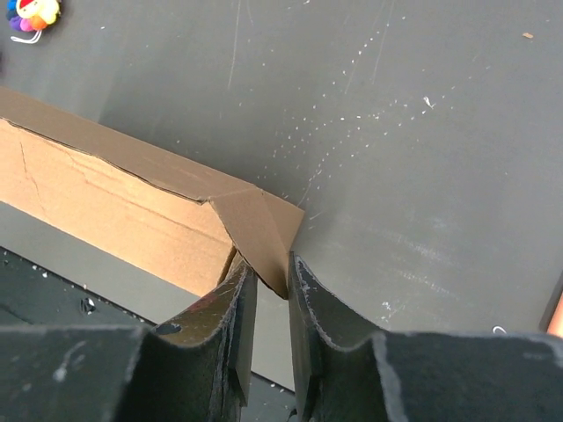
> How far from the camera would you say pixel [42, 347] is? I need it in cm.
~3.2 centimeters
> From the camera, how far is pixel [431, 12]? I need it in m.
~0.330 meters
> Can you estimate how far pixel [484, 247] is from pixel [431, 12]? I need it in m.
~0.230 meters
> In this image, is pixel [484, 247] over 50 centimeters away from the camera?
nope
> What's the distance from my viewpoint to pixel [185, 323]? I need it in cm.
~7.7 centimeters
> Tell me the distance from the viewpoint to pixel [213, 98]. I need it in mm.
~367 millimeters
